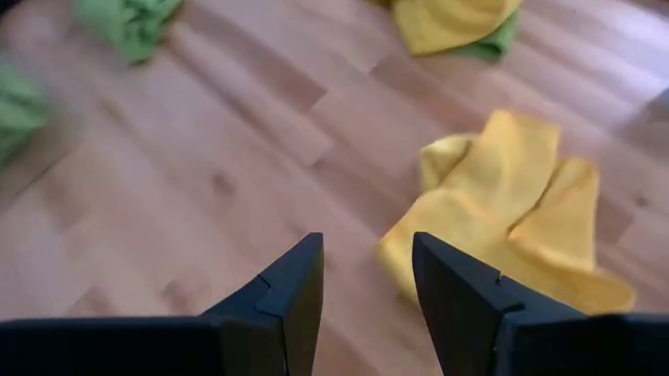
### Fingertips to the bright yellow microfiber towel at [505, 204], what's the distance? Roughly is fine. Say it as you would aloud.
twenty-three centimetres

